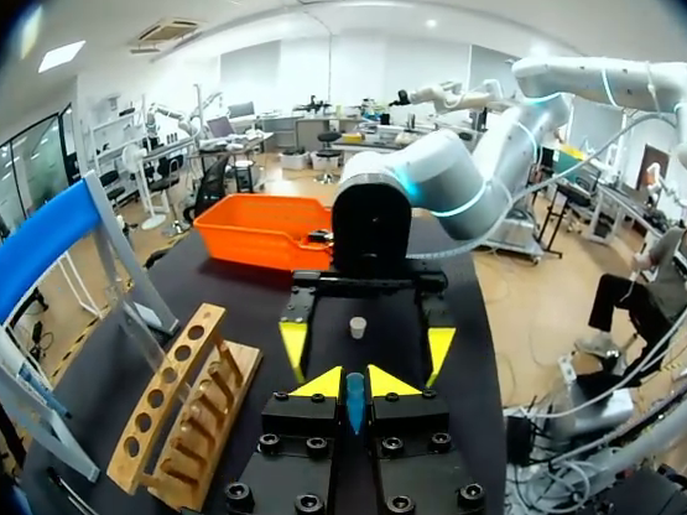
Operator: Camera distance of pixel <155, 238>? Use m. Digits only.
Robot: 2.146
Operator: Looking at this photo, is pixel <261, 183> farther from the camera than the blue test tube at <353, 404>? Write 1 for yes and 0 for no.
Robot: 1
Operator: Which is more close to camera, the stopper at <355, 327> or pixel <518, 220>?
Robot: stopper at <355, 327>
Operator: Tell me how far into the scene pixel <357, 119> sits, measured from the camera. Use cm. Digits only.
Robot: 350.2
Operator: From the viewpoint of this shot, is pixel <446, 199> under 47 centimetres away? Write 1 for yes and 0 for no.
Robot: 1
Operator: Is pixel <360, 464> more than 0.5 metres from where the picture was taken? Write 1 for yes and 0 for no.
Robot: 0
